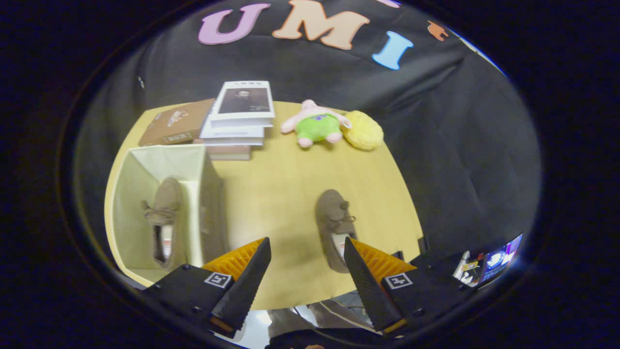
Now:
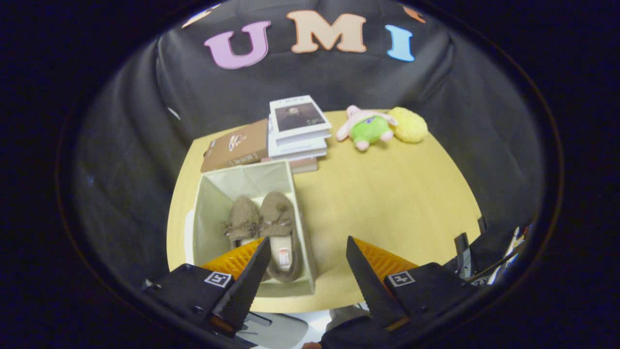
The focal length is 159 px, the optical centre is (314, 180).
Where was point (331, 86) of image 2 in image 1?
[297, 76]
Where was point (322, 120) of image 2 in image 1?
[268, 108]
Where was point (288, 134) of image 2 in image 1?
[226, 118]
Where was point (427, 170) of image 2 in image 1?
[371, 180]
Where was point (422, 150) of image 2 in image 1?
[370, 159]
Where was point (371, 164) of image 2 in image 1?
[310, 163]
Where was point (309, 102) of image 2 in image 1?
[264, 88]
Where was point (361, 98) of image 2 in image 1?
[324, 95]
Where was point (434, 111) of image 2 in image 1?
[398, 123]
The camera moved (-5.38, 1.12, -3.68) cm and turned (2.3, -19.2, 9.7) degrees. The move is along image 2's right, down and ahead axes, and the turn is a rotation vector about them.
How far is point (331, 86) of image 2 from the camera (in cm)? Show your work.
Same point in image 1: (297, 76)
Lens distortion: too large to triangulate
Depth ≈ 68.2 cm
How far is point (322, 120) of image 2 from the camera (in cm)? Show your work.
Same point in image 1: (268, 108)
Lens distortion: too large to triangulate
Depth ≈ 46.8 cm
